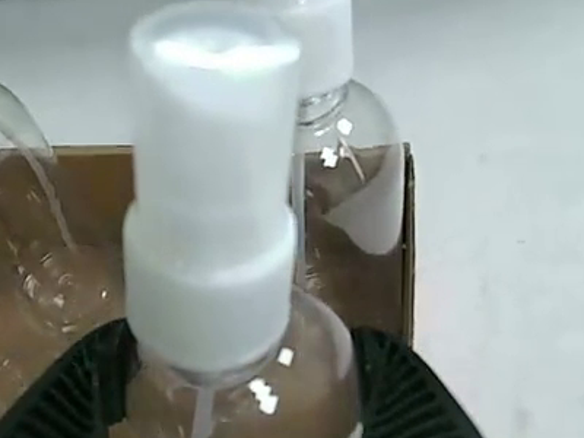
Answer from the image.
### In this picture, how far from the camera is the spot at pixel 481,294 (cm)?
About 23 centimetres from the camera.

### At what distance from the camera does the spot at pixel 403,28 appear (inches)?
Around 13 inches.

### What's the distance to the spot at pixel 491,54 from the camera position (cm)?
31 centimetres from the camera.

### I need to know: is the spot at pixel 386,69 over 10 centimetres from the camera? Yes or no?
yes

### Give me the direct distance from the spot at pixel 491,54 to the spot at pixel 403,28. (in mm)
44 millimetres or so.

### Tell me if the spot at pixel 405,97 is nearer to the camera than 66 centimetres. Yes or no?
yes

